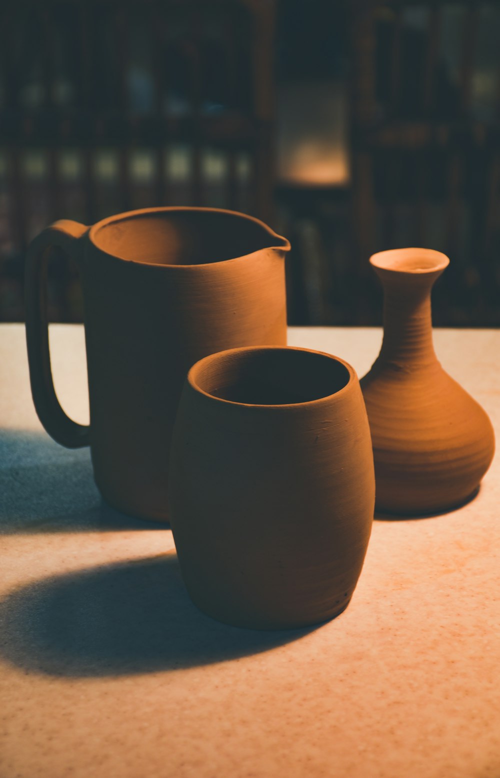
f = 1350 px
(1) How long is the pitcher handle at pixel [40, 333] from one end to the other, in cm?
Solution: Somewhere around 11.5 centimeters.
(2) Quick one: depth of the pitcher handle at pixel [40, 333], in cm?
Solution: It's 72.2 centimeters away.
